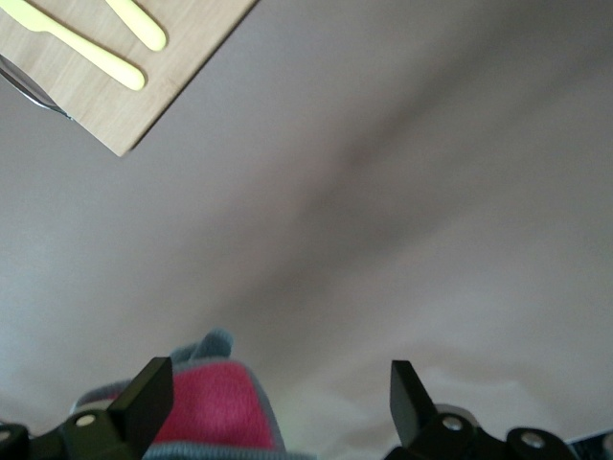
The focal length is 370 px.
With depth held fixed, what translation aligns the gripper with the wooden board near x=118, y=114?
Left 19.0 centimetres / up 15.7 centimetres.
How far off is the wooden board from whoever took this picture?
39.3 centimetres.
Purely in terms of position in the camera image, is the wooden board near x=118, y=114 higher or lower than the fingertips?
Higher.
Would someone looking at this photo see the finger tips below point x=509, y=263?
Yes.
